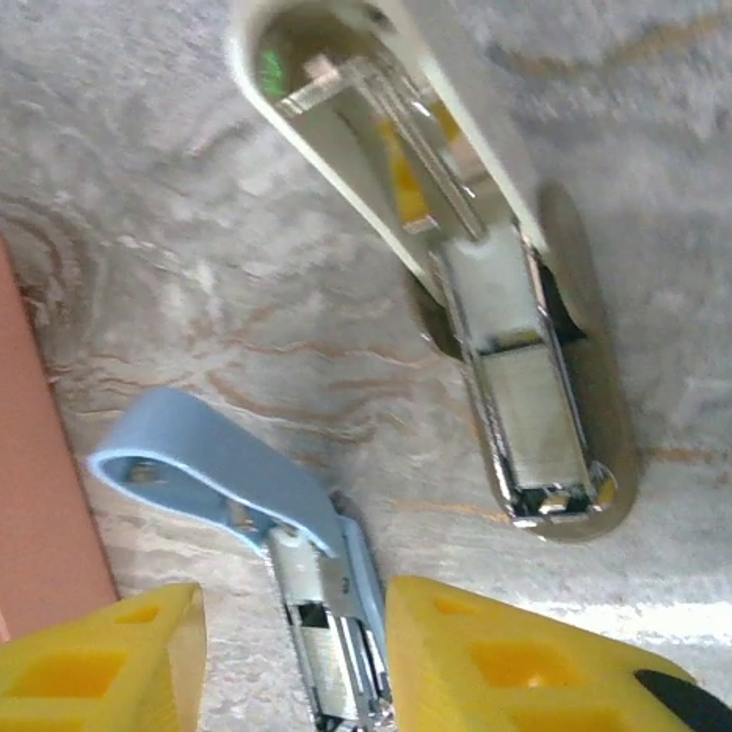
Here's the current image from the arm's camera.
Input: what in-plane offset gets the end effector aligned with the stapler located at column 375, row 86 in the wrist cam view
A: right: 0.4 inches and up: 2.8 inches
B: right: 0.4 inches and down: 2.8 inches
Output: A: right: 0.4 inches and up: 2.8 inches
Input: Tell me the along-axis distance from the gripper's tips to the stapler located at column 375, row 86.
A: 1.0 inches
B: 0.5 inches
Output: B: 0.5 inches
